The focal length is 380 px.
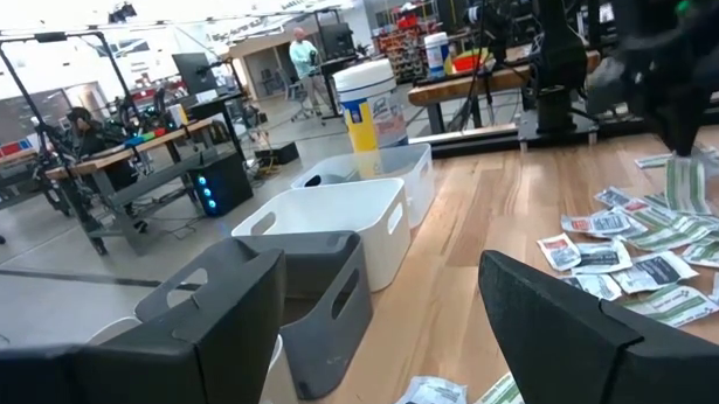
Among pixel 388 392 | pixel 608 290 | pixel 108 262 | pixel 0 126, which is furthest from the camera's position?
pixel 0 126

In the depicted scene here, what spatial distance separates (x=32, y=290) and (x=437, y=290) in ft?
12.555

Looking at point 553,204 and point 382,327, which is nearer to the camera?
point 382,327

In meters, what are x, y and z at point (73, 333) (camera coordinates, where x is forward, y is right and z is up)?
(2.191, -1.695, -0.779)

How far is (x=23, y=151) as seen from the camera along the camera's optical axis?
4967 mm

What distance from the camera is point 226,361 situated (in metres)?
0.064

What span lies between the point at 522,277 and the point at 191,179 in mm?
3717

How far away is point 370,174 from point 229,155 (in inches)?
122.76

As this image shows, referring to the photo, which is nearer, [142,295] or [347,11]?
[142,295]

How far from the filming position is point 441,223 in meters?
0.522

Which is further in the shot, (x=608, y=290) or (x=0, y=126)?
(x=0, y=126)

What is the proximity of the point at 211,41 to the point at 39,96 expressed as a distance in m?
2.351

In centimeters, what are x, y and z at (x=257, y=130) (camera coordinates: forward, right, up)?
(553.6, -149.1, 105.1)

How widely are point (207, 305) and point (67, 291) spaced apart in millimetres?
3543

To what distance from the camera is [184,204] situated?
4.141 meters

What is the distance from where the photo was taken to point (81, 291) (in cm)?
272.1

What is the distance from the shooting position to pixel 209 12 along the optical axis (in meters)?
5.141

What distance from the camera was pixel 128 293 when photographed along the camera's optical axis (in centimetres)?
249.8

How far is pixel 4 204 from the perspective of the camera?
15.863 feet

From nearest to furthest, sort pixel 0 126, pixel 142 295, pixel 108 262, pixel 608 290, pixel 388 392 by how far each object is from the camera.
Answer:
pixel 388 392
pixel 608 290
pixel 142 295
pixel 108 262
pixel 0 126

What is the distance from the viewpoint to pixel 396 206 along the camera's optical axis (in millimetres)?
433

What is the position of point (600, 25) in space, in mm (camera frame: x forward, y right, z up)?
(1546, 985, 724)

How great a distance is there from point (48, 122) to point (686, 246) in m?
4.029
